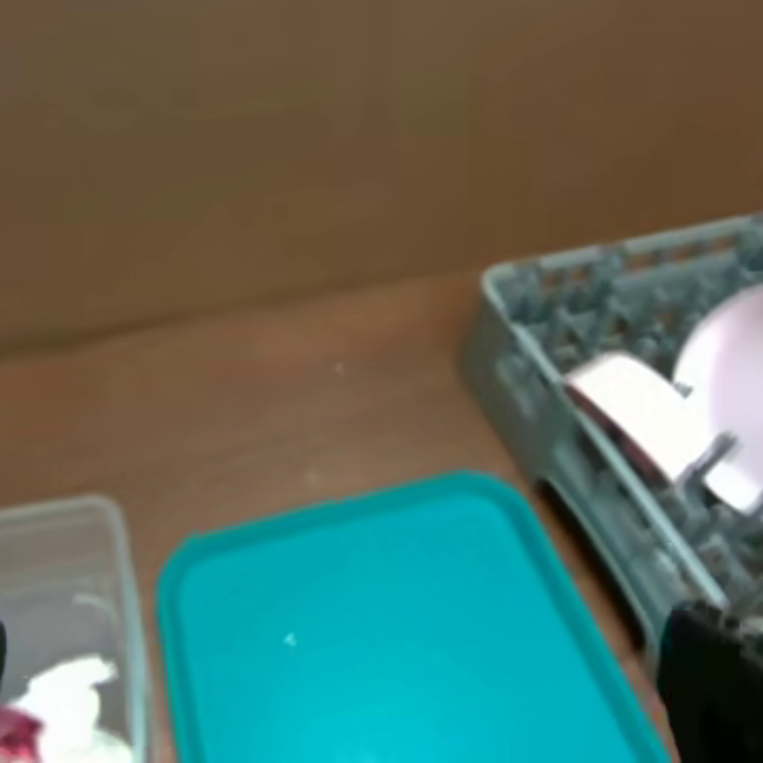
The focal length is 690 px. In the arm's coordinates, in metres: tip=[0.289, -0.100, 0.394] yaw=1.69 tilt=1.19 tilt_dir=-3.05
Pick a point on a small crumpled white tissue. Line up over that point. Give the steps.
Small crumpled white tissue: at (68, 694)
Going straight down, the gripper lands: below the picture
Error right in the picture ≈ -0.129 m
Error up in the picture ≈ 0.099 m
Picture right, in the arm's axes = (cos(yaw), sin(yaw)) = (cos(1.69), sin(1.69)) = (-0.119, 0.993)
Picture up, in the arm's axes = (-sin(yaw), cos(yaw)) = (-0.993, -0.119)
Move = error right * picture right + error up * picture up = -0.129 * (-0.119, 0.993) + 0.099 * (-0.993, -0.119) = (-0.083, -0.140) m
New position = tip + move = (0.289, -0.100) + (-0.083, -0.140) = (0.206, -0.240) m
Length of the move = sqrt((-0.083)^2 + (-0.140)^2) = 0.163 m
Lined up to begin with (within 0.02 m)? 0.163 >= 0.02, so no
